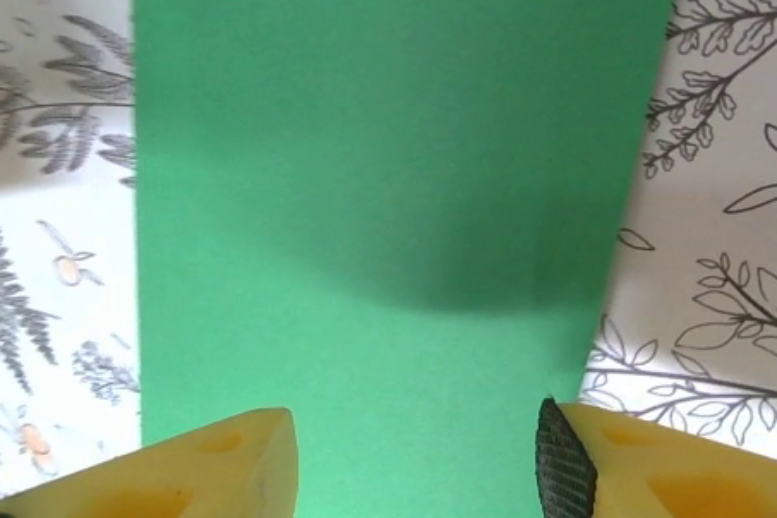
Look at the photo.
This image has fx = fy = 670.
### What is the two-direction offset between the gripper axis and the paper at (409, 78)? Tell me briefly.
2 mm to the left and 41 mm up, roughly.

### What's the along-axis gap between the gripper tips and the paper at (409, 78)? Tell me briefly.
35 mm.

